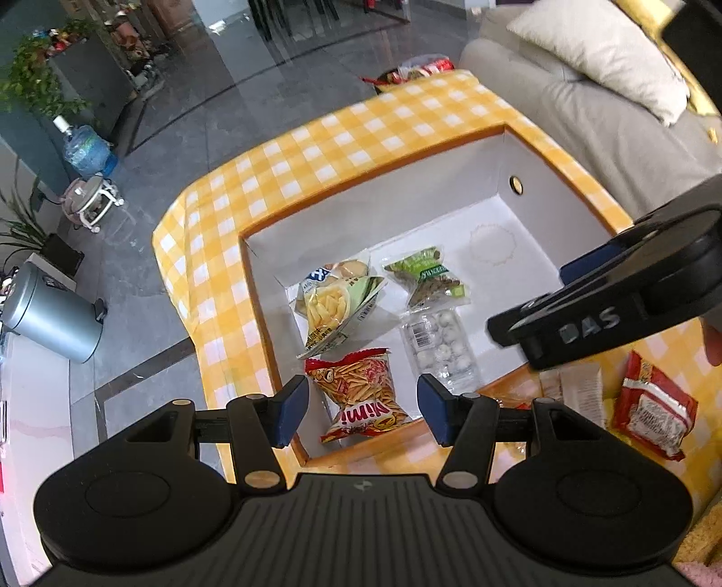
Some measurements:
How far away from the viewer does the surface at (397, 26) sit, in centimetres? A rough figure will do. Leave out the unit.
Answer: 167
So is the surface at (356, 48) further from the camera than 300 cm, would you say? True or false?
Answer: False.
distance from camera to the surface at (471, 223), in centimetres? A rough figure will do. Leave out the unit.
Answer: 38
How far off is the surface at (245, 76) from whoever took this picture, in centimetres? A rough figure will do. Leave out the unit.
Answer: 171
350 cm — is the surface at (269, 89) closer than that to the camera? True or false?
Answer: True.
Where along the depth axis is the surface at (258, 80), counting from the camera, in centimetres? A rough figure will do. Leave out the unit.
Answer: 163
